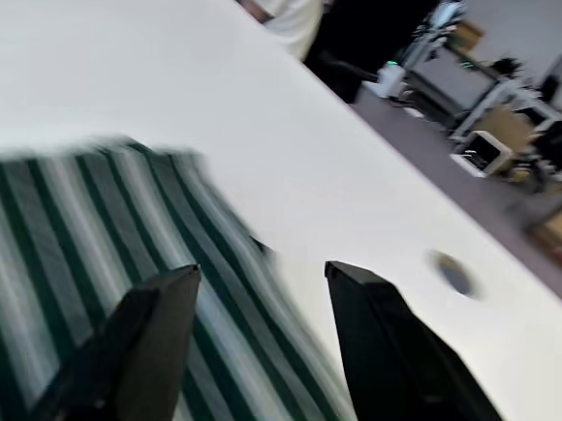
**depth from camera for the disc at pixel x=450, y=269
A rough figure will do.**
In camera coordinates, the disc at pixel x=450, y=269 has a depth of 31 centimeters.

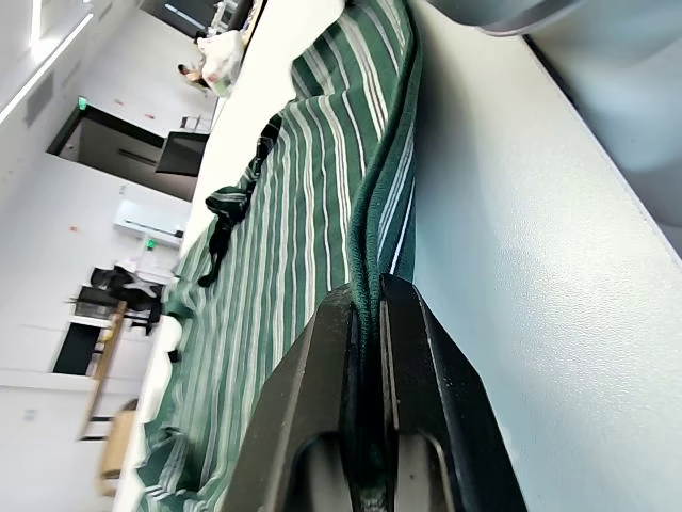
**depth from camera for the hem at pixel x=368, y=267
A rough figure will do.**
In camera coordinates, the hem at pixel x=368, y=267 has a depth of 9 centimeters.

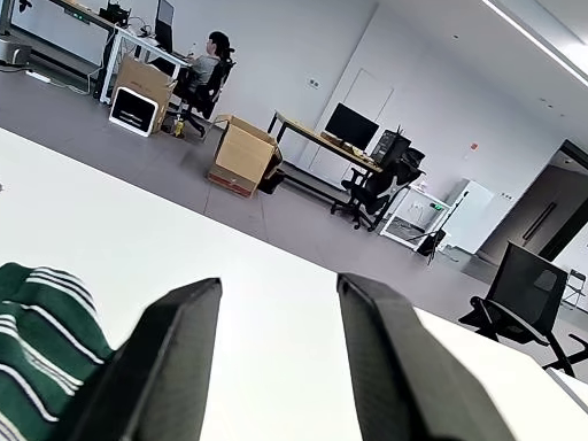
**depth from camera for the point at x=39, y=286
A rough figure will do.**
In camera coordinates, the point at x=39, y=286 has a depth of 22 centimeters.

